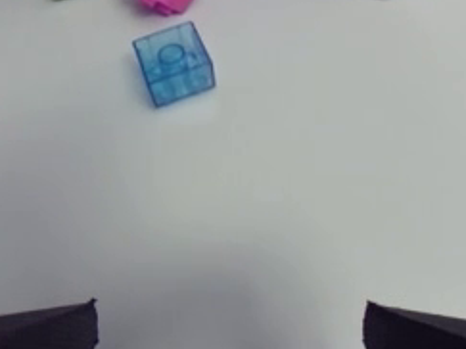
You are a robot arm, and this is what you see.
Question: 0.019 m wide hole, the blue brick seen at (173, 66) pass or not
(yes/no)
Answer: No

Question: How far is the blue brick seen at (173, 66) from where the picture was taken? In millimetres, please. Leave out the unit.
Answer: 197

